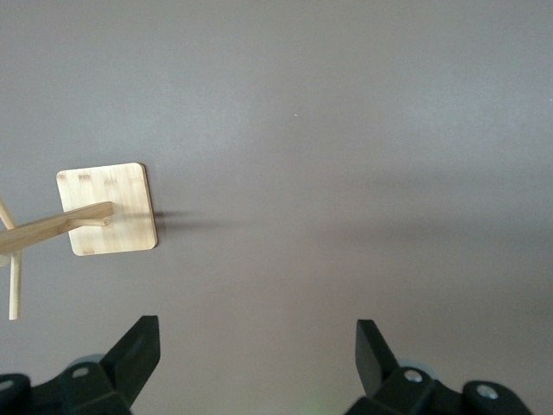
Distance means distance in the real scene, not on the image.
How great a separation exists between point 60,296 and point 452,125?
79.7 cm

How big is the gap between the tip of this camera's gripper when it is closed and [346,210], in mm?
465

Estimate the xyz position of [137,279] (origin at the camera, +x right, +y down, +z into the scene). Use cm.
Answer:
(-27.1, 13.1, 64.0)

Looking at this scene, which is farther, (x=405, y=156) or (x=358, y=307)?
(x=358, y=307)

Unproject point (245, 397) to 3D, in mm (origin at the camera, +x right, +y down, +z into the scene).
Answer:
(-68, 380, 680)

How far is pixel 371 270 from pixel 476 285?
0.20m

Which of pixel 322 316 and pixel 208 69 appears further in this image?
pixel 322 316

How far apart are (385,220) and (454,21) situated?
347mm

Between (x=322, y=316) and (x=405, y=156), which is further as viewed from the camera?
(x=322, y=316)

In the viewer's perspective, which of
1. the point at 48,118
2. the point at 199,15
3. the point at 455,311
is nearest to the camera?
the point at 199,15

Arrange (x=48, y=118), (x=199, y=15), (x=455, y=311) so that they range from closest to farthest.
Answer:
(x=199, y=15) < (x=48, y=118) < (x=455, y=311)

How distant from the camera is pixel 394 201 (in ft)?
1.97

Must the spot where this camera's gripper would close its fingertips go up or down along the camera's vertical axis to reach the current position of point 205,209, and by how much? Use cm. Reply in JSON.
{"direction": "up", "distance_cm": 6.5}

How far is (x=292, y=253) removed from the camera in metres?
0.62

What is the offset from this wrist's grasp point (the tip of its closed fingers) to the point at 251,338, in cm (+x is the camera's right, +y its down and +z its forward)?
(-4.3, 18.7, 49.1)

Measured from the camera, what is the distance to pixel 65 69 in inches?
22.57

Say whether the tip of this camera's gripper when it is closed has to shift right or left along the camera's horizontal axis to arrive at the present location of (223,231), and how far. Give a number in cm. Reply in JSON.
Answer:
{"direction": "left", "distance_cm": 9.3}

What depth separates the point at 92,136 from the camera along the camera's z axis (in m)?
0.59

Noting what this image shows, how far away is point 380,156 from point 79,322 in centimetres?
66.2

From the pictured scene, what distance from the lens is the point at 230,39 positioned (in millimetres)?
558

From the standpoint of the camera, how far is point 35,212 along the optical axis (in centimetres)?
62.0

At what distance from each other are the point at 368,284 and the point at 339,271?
0.06m

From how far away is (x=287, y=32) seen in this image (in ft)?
1.82

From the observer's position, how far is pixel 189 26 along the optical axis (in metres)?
0.56

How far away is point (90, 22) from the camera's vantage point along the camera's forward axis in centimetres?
55.9

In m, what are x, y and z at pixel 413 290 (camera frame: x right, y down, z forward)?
(0.253, 0.150, 0.629)

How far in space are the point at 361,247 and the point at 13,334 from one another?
71.0 centimetres
